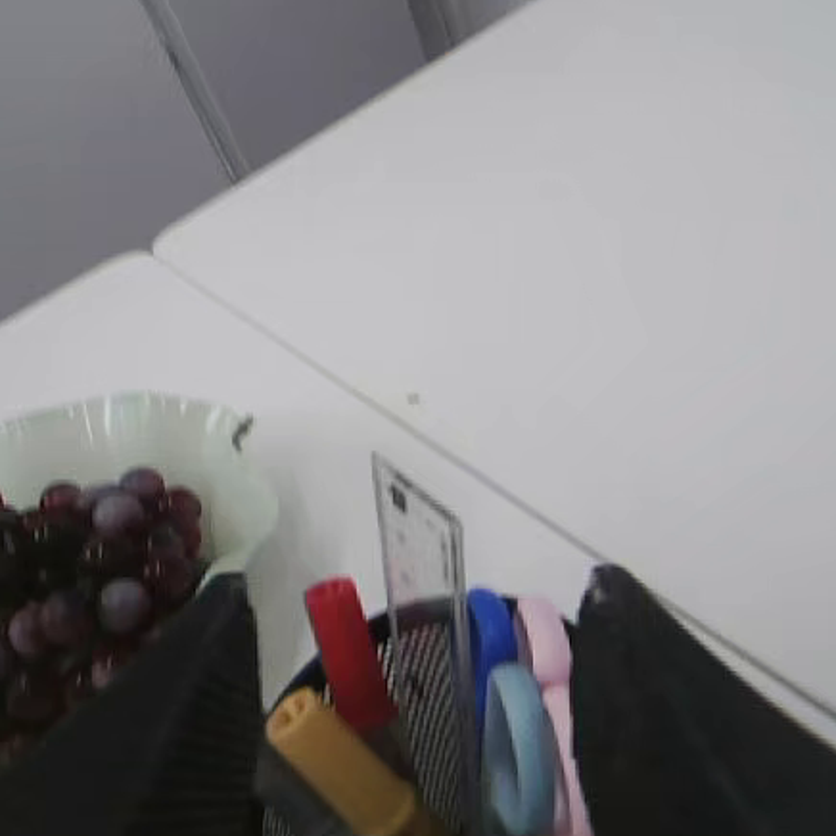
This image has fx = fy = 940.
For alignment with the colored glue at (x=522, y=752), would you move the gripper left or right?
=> right
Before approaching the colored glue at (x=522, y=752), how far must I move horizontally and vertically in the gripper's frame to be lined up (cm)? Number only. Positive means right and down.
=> [2.0, 4.9]
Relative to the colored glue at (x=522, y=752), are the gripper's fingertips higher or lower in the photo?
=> higher
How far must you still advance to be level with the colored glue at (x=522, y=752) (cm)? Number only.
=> 2.2
